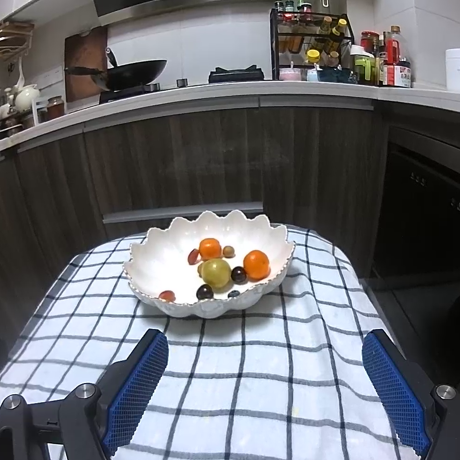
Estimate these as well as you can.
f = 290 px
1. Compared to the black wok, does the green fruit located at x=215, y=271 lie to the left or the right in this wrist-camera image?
right
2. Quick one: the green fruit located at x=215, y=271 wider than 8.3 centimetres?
No
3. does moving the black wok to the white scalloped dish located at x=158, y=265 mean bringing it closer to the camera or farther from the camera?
closer
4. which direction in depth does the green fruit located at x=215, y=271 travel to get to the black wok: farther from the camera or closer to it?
farther
